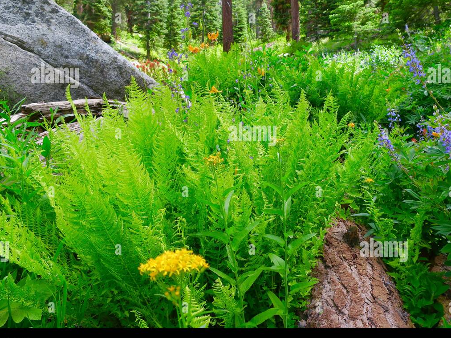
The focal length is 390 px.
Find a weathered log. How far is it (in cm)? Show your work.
Position in the image: (352, 287)
Edges: (327, 231), (371, 327)
Span in pixels = √((371 - 327)² + (327 - 231)²) = 106 px
Actual span ≈ 42.6 cm
Depth = focal length × actual span / span in pixels = 390 × 42.6 / 106 = 156.7 cm
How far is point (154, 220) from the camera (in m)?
1.365
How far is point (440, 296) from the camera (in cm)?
160.3
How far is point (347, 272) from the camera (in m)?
1.637
